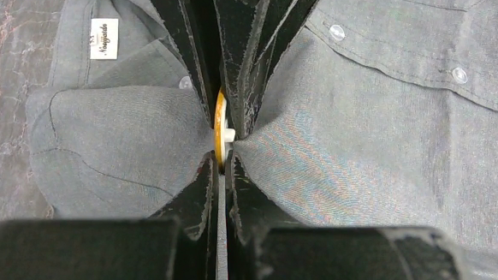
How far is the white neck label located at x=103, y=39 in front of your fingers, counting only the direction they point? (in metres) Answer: Roughly 0.141 metres.
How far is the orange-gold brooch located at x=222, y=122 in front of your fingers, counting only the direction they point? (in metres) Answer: Roughly 0.006 metres.
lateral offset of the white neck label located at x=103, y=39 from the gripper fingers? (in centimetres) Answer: Left by 10.0 centimetres.
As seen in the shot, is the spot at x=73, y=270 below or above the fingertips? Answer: Below.
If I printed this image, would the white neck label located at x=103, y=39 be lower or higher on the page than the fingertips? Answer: Higher.
